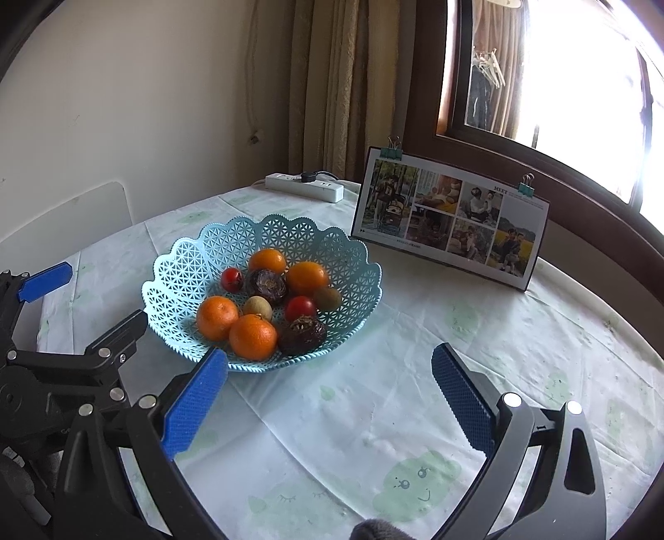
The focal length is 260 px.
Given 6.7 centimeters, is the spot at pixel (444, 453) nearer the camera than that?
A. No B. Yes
A
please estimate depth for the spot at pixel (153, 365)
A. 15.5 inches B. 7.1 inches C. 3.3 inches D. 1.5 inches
B
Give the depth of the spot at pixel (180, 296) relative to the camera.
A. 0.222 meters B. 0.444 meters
A
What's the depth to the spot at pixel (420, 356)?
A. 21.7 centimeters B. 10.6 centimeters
A
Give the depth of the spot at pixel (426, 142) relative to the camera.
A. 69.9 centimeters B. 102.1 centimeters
A
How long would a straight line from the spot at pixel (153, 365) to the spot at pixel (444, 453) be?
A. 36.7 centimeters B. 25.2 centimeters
B
